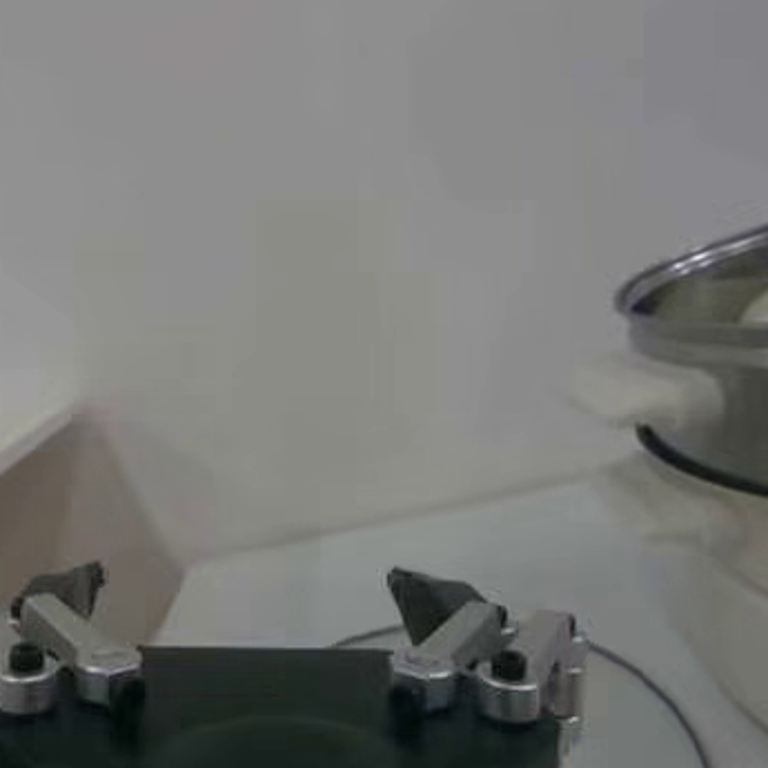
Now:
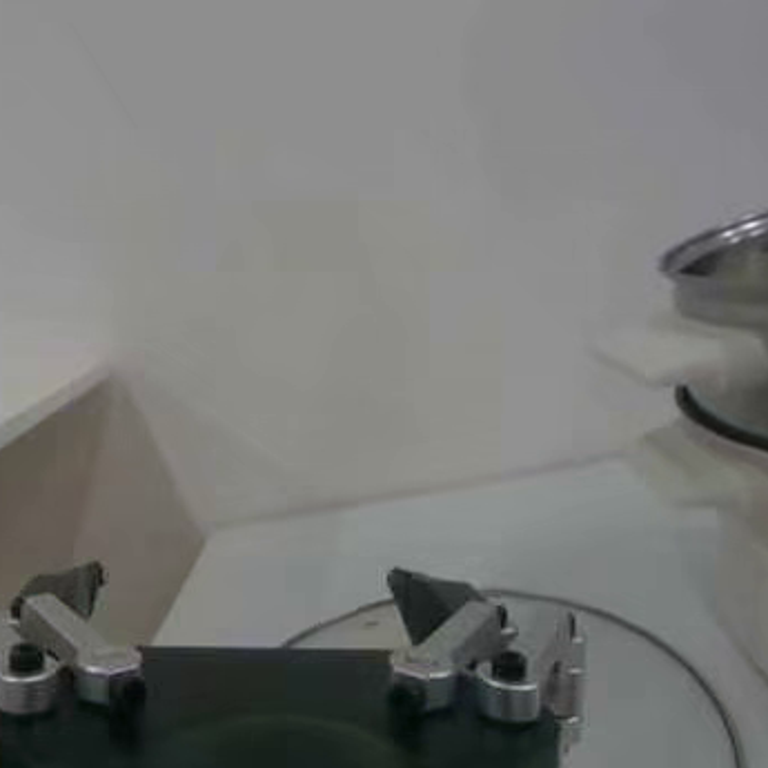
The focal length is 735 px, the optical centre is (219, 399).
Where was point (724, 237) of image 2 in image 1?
[675, 269]
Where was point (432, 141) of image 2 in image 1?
[391, 173]
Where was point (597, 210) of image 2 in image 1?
[553, 237]
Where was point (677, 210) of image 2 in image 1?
[630, 235]
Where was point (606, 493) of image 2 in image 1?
[575, 514]
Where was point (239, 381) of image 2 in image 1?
[210, 414]
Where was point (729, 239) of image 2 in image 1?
[679, 271]
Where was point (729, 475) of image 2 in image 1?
[690, 508]
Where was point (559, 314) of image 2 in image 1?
[522, 339]
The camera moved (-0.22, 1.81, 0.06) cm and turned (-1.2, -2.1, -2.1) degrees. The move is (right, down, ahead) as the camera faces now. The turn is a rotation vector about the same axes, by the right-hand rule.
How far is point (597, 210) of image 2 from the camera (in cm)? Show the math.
Match in image 1: (553, 237)
Lens distortion: small
Corrected for the turn = (553, 237) rotated by (1.2, 2.1, 2.1) degrees = (594, 231)
Disparity in y = 231 - 210 = 21 px
Pixels from centre = 231 - 399 = -168 px
Depth = (focal length · move down - pixels from centre · move ahead) / disparity = (735 · 1.81 - (-168) · 0.06) / 21 = (1330.35 - (-10.08)) / 21 = 1340.43 / 21 = 63.8 cm
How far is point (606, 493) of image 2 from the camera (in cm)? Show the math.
Match in image 1: (575, 514)
Lens distortion: small
Corrected for the turn = (575, 514) rotated by (1.2, 2.1, 2.1) degrees = (603, 514)
Disparity in y = 514 - 493 = 21 px
Pixels from centre = 514 - 399 = 115 px
Depth = (focal length · move down - pixels from centre · move ahead) / disparity = (735 · 1.81 - 115 · 0.06) / 21 = (1330.35 - 6.9) / 21 = 1323.45 / 21 = 63.0 cm
